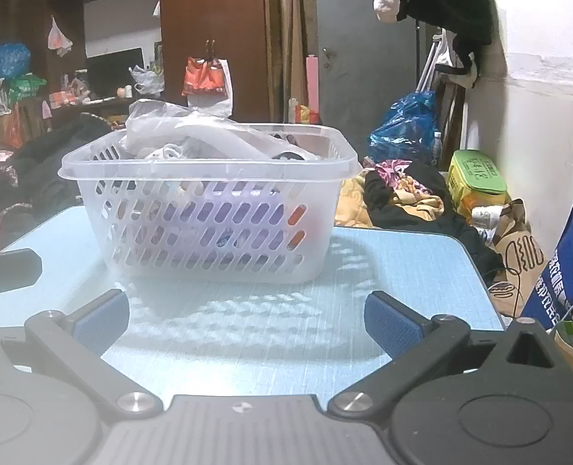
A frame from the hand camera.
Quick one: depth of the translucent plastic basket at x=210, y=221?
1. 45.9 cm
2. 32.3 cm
2.
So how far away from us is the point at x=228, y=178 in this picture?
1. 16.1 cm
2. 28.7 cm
2.
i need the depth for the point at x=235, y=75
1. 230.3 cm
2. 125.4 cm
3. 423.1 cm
1.
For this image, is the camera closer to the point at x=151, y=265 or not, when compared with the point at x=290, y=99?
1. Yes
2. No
1.
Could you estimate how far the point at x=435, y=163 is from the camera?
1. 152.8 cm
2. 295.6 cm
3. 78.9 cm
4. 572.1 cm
1.
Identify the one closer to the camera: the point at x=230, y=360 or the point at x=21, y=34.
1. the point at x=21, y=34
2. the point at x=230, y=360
2.
